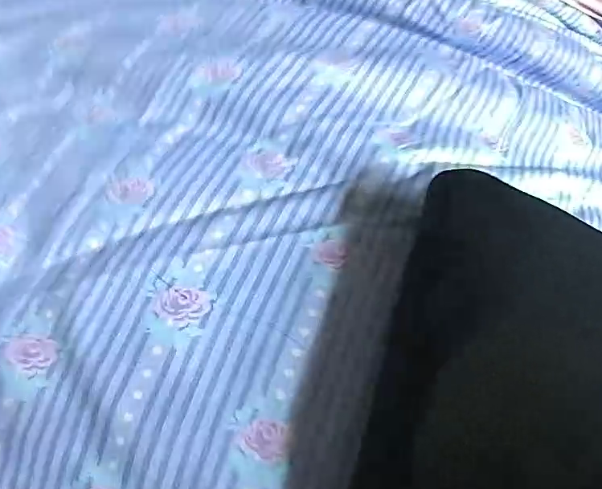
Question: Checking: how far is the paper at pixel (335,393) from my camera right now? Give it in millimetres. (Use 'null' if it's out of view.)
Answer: null

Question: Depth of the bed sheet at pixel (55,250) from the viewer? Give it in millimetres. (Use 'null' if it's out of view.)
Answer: 204 millimetres

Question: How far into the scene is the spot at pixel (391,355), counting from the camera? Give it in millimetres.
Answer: 188 millimetres

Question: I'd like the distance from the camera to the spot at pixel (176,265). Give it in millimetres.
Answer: 207 millimetres

